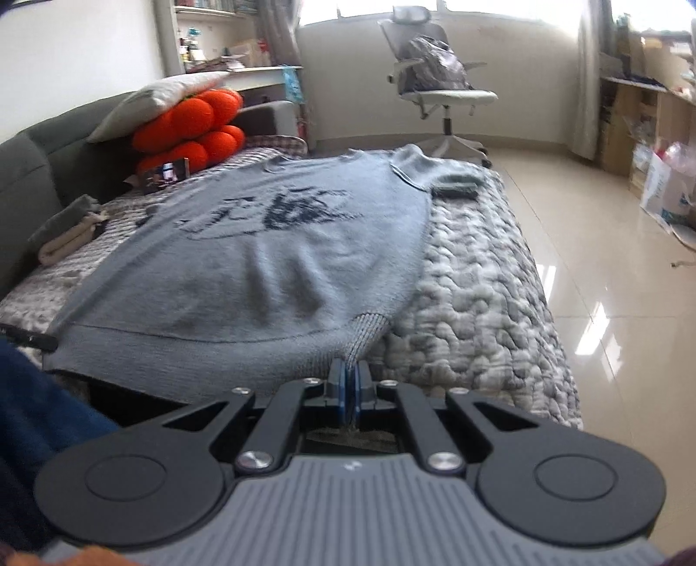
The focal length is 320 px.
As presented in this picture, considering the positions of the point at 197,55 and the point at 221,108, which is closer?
the point at 221,108

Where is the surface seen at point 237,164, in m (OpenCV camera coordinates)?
(-0.316, -0.351, 0.831)

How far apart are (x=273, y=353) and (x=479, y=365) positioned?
14.5cm

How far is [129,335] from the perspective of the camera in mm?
270

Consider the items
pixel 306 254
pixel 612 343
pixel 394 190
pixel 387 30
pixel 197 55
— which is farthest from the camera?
pixel 387 30

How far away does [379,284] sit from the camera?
254 mm

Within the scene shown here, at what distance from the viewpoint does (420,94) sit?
5.022 feet

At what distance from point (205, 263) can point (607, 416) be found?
2.607 ft

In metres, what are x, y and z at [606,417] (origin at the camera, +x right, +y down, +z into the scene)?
(0.554, 0.277, 0.491)

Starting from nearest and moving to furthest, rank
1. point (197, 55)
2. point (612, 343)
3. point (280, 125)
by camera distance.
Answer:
1. point (612, 343)
2. point (280, 125)
3. point (197, 55)

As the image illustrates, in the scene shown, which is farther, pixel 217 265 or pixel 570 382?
pixel 217 265

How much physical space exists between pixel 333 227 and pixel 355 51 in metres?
2.31

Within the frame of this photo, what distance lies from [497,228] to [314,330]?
0.24 m

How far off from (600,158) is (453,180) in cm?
219.9

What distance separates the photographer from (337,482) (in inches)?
1.99

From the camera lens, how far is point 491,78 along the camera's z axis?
5.959ft

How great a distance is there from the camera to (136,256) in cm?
36.5

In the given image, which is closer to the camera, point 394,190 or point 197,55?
point 394,190

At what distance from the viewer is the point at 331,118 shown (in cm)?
228.5

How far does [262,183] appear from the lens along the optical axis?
21.09 inches

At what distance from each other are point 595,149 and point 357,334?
2.50 metres

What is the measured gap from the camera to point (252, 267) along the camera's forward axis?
0.31 m

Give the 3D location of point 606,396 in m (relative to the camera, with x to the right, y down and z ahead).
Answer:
(0.582, 0.243, 0.530)
